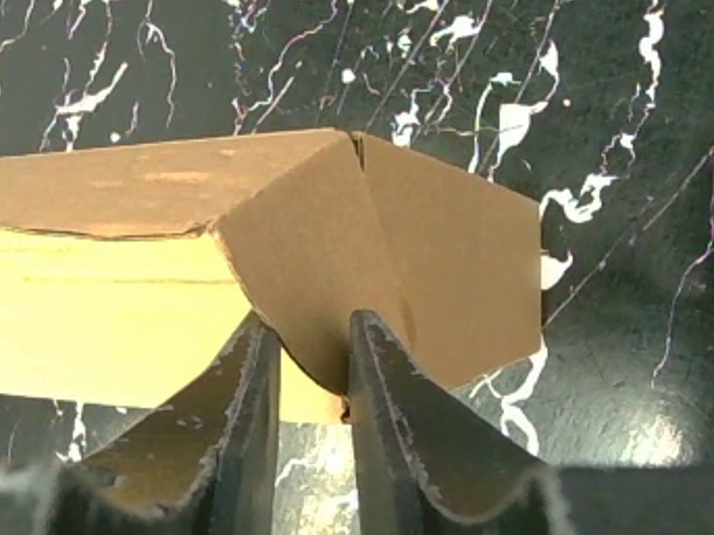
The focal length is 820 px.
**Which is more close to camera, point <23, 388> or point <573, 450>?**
Looks like point <23, 388>.

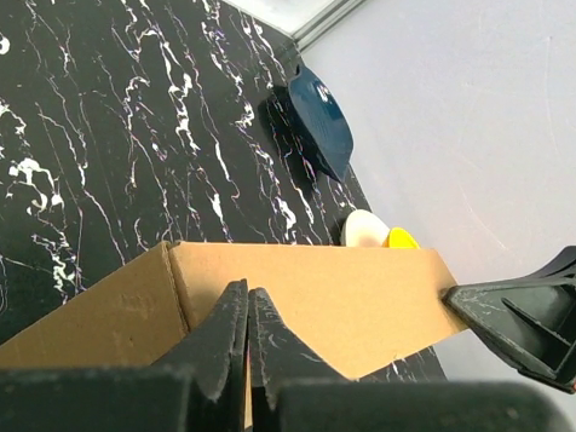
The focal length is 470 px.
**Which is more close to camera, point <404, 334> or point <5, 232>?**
Looks like point <404, 334>.

